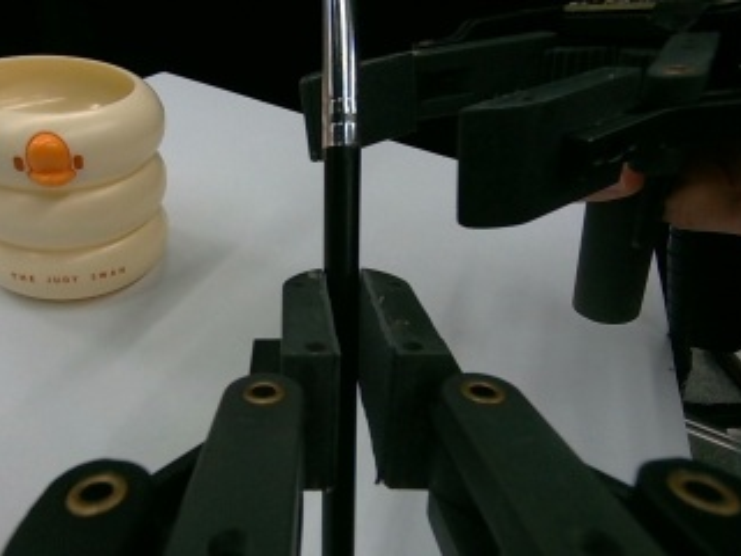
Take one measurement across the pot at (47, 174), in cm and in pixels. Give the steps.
Physical span ≈ 12.7 cm
Edge pixels: (42, 56), (52, 297)
Apparent span = √((52 − 42)² + (297 − 56)²) = 241 px
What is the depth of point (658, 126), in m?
0.098
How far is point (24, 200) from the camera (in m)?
0.221
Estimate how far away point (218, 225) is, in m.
0.337
